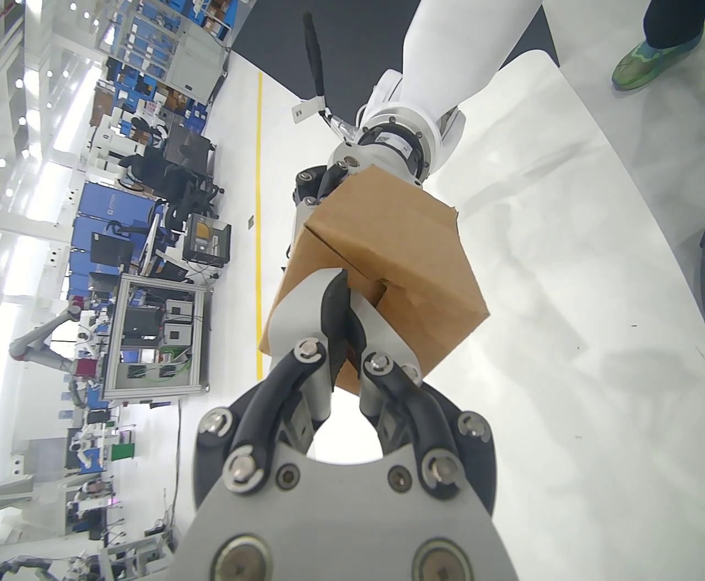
Prompt: What's the camera depth reading for the surface at x=142, y=299? Use m.
Response: 3.51 m

Prompt: Checking: how far is the surface at x=131, y=316 from my camera right now? Use m.
Response: 3.05 m

Prompt: Does the surface at x=331, y=188 sit beyond the 0.07 m mark from the camera? Reply YES or NO.
Response: YES

Prompt: Could you estimate how far the surface at x=341, y=295 is from the camera? Use m.
Response: 0.11 m

Prompt: Does the gap between the lens and the surface at x=137, y=286 exceed 1 m? Reply YES or NO.
Response: YES

Prompt: Tell me the distance between the surface at x=341, y=295 and the surface at x=142, y=299. Use m.
Response: 4.38 m

Prompt: Tell me which of the surface at x=125, y=546 and the surface at x=324, y=135 is more distant from the lens.
Response: the surface at x=125, y=546

